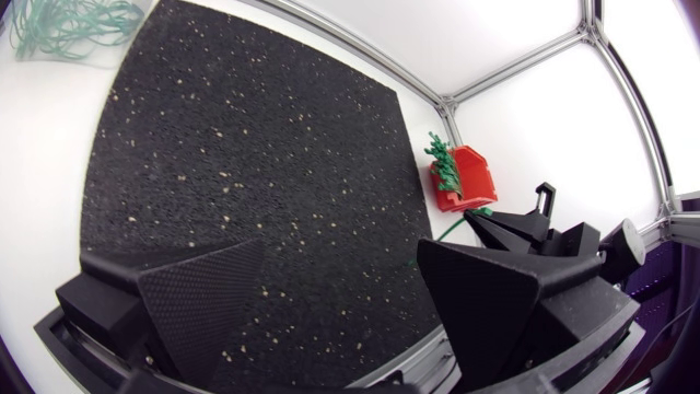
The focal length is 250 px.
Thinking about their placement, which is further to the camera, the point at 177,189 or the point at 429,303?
the point at 429,303

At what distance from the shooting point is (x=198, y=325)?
0.061 m

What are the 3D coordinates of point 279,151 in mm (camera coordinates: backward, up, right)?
(-323, 36, -80)

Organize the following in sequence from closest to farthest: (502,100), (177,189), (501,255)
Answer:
(501,255)
(177,189)
(502,100)

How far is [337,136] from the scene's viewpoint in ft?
1.365

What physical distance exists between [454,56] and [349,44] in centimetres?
37.6

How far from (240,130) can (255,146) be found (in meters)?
0.028

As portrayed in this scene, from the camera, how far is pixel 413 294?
412mm

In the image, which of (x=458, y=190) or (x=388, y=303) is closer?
(x=388, y=303)

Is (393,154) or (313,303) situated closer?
(313,303)

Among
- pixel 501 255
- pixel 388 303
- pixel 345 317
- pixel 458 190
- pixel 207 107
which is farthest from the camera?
pixel 458 190

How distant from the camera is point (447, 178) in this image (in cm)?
51.5

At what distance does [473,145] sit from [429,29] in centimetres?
46.7

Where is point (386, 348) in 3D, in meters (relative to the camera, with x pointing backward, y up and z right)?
(-0.322, -0.270, 0.075)

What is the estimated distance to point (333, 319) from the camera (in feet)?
0.939

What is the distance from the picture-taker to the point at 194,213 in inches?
8.75

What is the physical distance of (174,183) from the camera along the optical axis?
0.710 feet

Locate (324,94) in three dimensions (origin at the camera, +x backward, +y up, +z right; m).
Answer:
(-0.429, 0.151, -0.027)

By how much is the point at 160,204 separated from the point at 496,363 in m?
0.273

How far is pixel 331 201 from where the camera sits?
1.169 feet

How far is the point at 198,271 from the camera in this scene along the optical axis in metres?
0.064

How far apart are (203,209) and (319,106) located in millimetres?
260

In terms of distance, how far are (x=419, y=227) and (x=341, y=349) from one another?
11.92 inches
